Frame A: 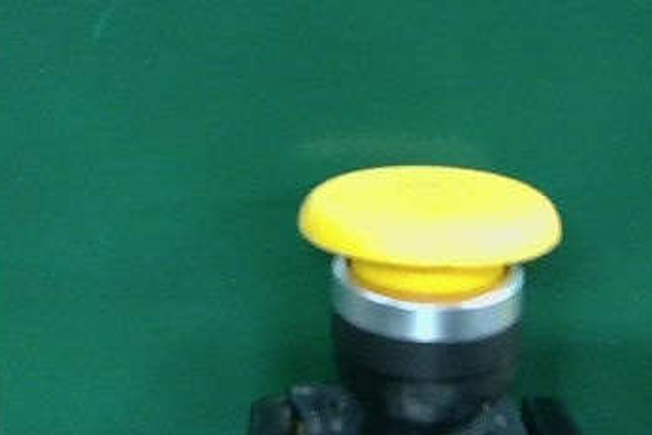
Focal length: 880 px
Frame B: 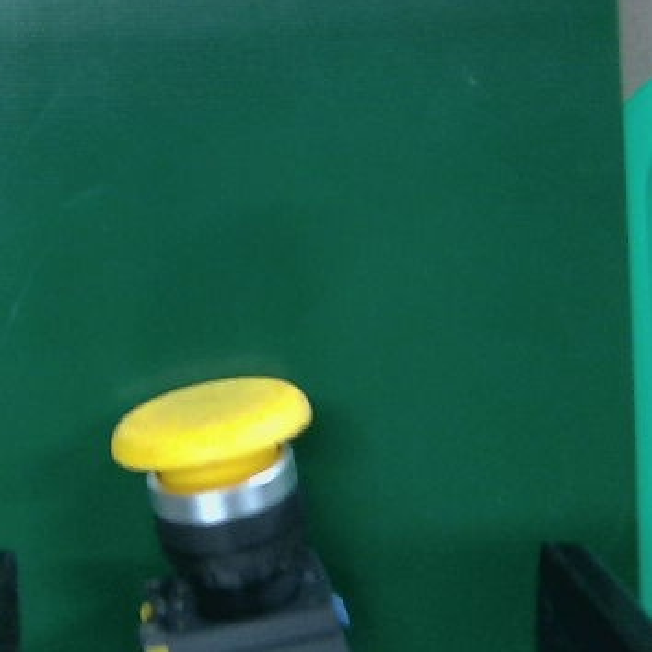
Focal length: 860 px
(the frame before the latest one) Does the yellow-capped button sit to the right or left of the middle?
right
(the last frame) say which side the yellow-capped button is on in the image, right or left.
left
